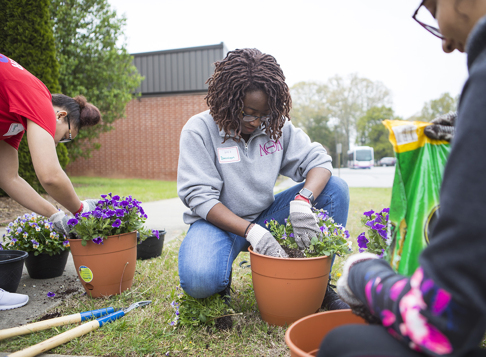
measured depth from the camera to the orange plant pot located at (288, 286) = 4.7 feet.
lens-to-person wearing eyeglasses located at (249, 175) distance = 5.6 feet.
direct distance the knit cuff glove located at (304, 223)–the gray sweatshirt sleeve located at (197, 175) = 1.5 feet.
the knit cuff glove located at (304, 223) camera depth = 5.0 feet.
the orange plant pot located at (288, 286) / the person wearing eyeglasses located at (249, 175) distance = 1.6 feet.
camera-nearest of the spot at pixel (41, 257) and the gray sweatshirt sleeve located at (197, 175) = The gray sweatshirt sleeve located at (197, 175).
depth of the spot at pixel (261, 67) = 5.3 feet.
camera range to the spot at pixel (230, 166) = 5.6 feet.
